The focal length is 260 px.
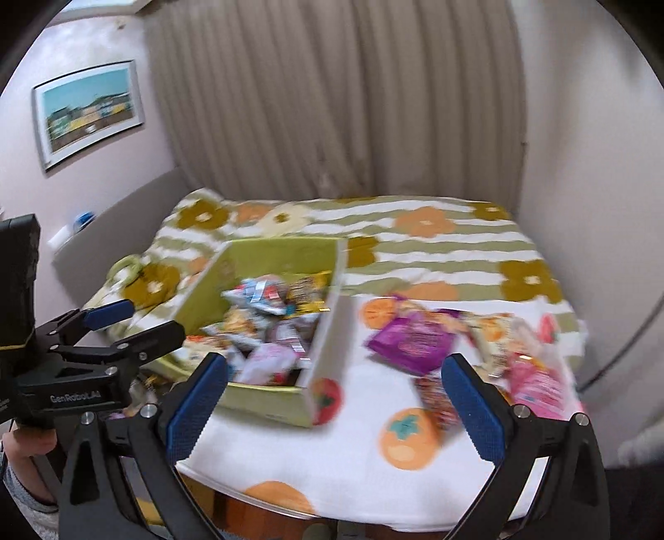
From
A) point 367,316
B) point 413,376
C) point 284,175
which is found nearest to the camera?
point 413,376

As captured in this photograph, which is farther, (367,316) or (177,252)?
(177,252)

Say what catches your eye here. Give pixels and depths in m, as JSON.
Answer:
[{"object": "purple foil snack bag", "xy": [409, 339], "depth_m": 0.359}, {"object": "striped floral quilt", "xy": [415, 232], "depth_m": 1.038}]

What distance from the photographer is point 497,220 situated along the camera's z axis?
40.29 inches

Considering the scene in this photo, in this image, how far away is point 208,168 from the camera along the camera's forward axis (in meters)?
1.435

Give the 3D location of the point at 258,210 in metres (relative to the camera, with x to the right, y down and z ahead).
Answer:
(-0.428, -0.418, 1.384)

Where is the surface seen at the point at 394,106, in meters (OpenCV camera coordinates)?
(0.324, -0.928, 1.070)

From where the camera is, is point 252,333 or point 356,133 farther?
point 356,133

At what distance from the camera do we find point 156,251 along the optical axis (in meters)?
1.026

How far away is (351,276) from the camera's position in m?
0.862

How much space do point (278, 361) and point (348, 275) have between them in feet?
1.888

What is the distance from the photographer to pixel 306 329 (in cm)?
39.0

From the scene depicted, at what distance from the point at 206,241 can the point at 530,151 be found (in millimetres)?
1746

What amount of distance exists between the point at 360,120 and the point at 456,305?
114.1 centimetres

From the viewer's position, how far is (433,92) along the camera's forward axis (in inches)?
38.82

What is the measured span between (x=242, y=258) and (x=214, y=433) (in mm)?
356

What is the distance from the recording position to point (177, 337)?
13.5 centimetres

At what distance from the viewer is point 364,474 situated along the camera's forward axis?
0.264 metres
